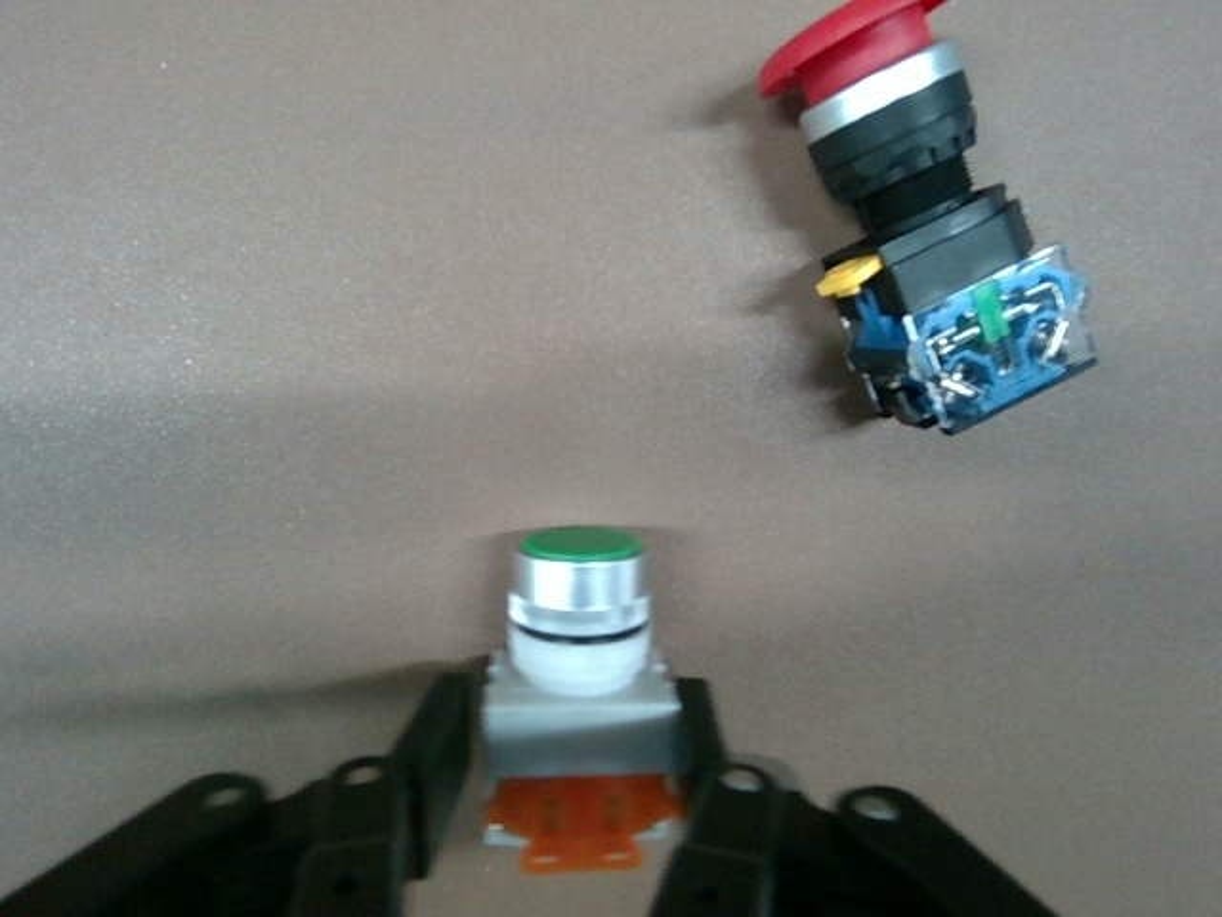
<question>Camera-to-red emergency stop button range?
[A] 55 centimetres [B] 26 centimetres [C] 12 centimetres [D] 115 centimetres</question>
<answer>C</answer>
